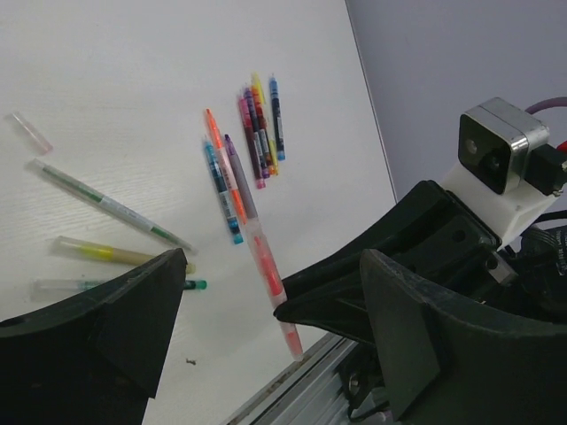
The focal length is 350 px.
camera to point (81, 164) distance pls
~27.7 cm.
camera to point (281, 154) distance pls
~45.9 cm.
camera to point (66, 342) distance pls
~7.2 cm.
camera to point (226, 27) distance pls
~42.5 cm.
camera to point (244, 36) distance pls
~44.9 cm.
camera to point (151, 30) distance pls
~34.4 cm.
